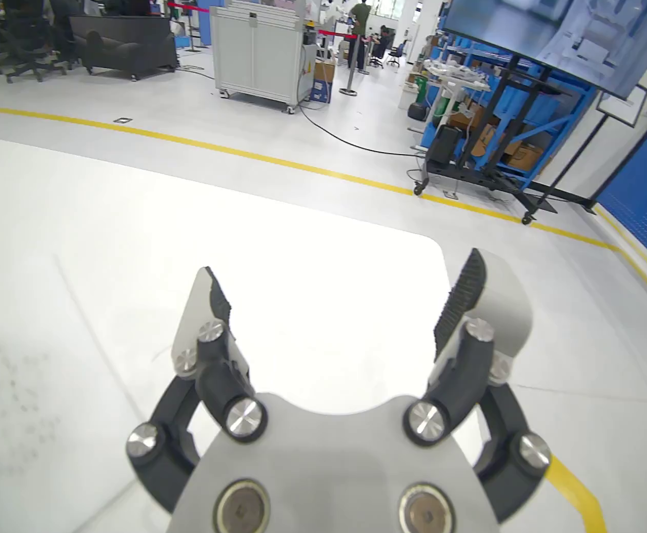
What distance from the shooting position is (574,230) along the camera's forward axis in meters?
1.89

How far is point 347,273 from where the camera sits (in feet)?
1.19

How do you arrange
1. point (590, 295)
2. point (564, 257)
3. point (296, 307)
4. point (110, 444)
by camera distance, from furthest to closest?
point (564, 257), point (590, 295), point (296, 307), point (110, 444)

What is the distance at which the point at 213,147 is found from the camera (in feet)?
7.01

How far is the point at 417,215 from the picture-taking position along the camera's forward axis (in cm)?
176.4

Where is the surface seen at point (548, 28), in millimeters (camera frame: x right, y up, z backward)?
(1306, 1374, -1139)

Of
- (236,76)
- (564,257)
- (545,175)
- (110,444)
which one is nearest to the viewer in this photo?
(110,444)

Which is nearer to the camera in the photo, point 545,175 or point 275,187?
point 275,187

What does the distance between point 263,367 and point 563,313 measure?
5.711 feet

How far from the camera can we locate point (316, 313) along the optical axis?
313 mm

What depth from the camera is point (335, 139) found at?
101.77 inches

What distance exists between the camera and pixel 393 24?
16.204ft

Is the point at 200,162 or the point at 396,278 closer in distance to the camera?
the point at 396,278

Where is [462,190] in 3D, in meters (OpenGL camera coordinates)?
(1.253, 0.680, -2.104)

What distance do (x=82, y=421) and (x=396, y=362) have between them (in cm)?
31.6

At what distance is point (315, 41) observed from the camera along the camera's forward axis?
2.63m

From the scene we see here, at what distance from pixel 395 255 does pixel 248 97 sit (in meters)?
3.88

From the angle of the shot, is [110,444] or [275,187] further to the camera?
[275,187]

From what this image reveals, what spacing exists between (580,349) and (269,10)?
3.72 metres

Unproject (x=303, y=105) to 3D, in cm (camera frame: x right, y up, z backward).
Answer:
(-26.5, 225.9, -323.5)

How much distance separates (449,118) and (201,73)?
13.458 feet

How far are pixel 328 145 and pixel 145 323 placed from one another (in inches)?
101.34

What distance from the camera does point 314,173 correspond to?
2.03 metres
